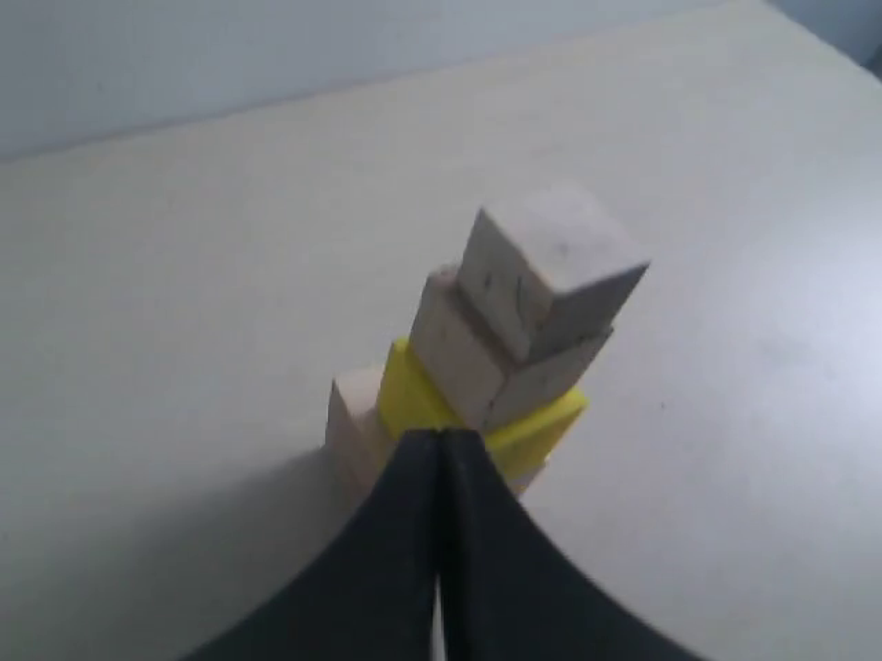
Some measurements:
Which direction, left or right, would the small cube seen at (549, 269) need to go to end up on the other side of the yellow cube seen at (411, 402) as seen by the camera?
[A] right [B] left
[B] left
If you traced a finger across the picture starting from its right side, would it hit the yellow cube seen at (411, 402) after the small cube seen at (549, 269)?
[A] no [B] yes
[B] yes
